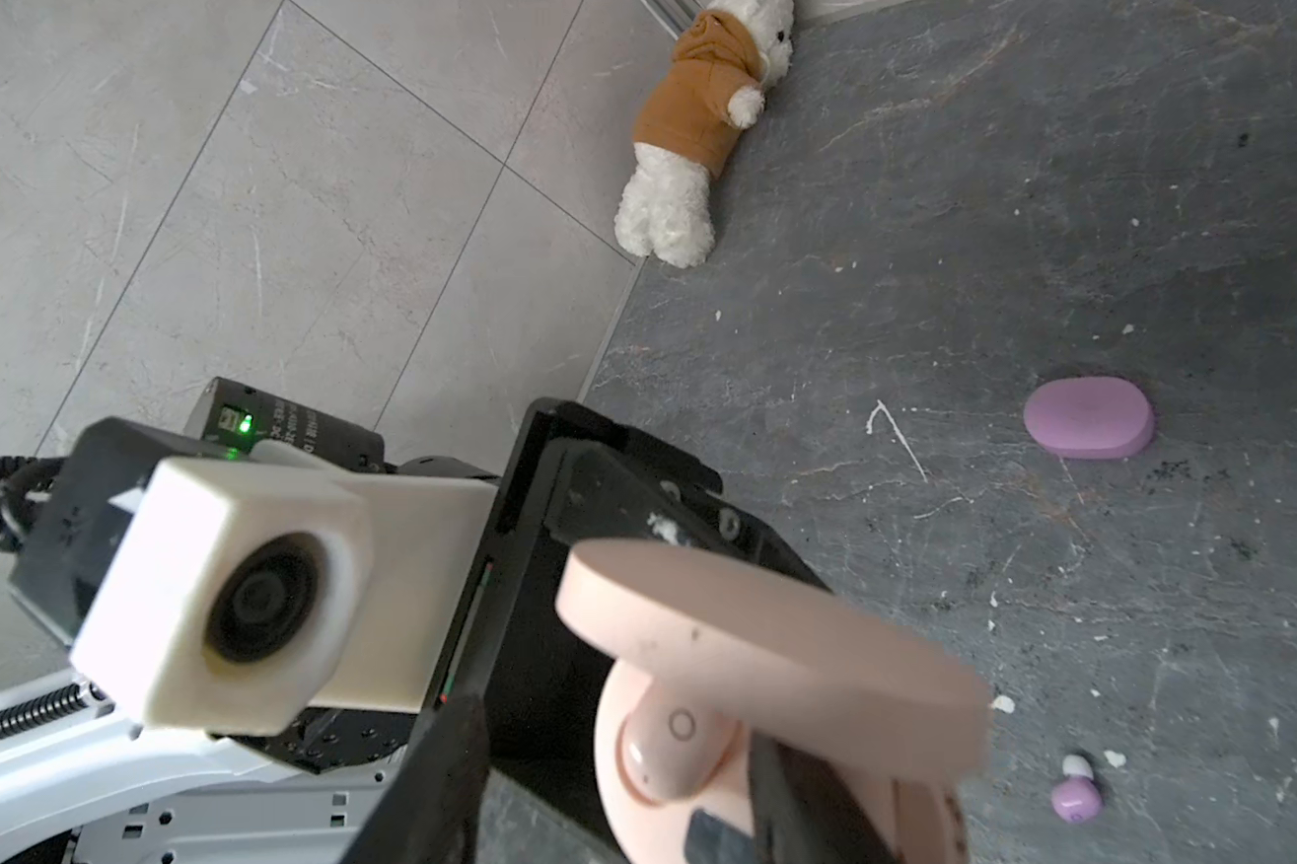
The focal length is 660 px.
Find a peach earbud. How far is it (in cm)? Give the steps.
Position in the image: (676, 737)
Endpoints: (623, 726), (713, 771)
Size in the image = √((713 − 623)² + (771 − 726)²) = 101 px
Real size ≈ 1.6 cm
Distance from the camera = focal length × real size ÷ size in the image = 660 × 1.6 ÷ 101 = 10.5 cm
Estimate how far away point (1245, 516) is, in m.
0.33
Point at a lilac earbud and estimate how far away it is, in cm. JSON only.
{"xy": [1077, 795], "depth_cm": 32.0}
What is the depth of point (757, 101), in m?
0.64
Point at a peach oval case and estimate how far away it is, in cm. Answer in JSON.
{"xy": [749, 638], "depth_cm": 7.6}
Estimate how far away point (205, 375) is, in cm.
61.3
